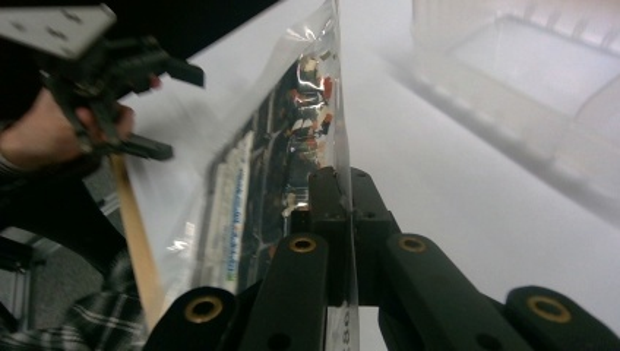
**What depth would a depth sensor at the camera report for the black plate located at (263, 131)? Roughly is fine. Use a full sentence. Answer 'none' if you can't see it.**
none

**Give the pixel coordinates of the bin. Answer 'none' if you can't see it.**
(527, 81)

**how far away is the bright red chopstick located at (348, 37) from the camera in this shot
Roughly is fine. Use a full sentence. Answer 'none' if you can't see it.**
none

